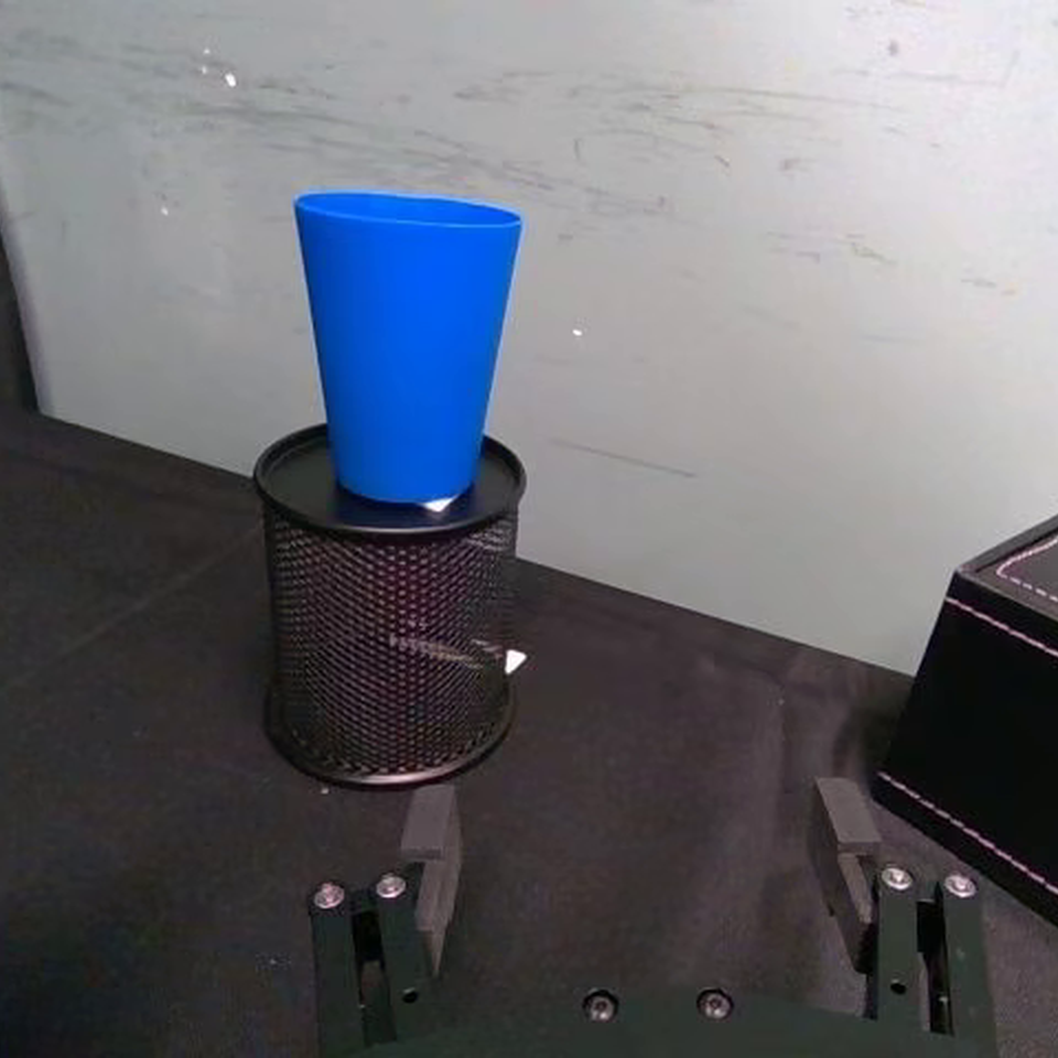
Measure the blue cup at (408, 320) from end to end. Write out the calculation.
Physical size ≈ 9.3 cm
Edges: (408, 197), (408, 501)
Size in the image = 501 - 197 = 304 px
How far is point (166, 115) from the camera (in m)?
0.724
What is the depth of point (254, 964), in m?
0.225
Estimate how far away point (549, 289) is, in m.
0.646
